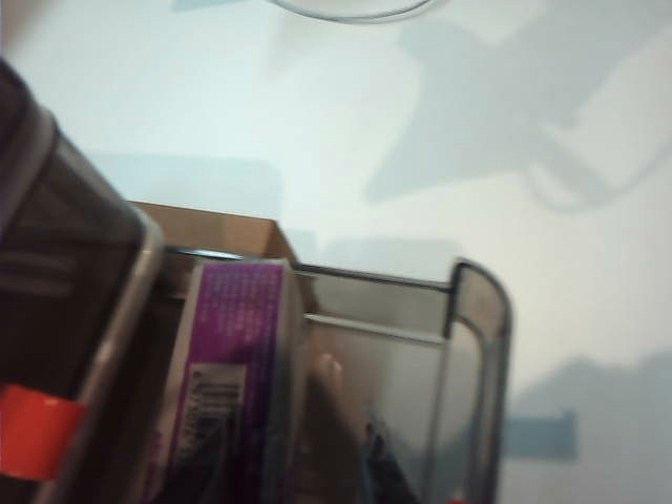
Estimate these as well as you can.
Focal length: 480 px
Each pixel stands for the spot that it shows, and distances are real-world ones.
The straight-line distance between the spot at pixel column 464, row 127 and the spot at pixel column 8, row 371 is 28.6cm.
The straight-line distance between the spot at pixel column 43, row 167 and the spot at pixel column 30, row 138 is 0.8cm.
The straight-line distance between the spot at pixel column 406, row 217 and the spot at pixel column 286, row 134 is 11.5cm.
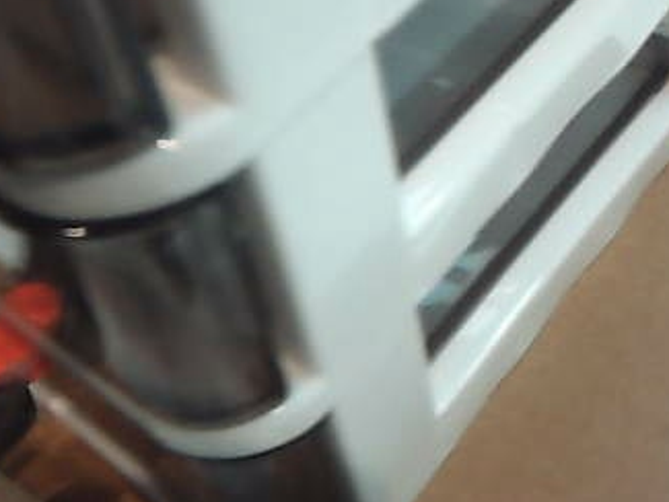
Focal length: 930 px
The straight-line distance between the spot at pixel column 587, row 79 and the spot at pixel column 42, row 400 is 12.4cm.
The straight-line distance between the spot at pixel column 519, row 85 and the spot at pixel column 562, row 336 is 6.7cm.
The straight-line distance between the spot at pixel column 622, row 416 and the spot at pixel column 81, row 420 is 10.4cm.
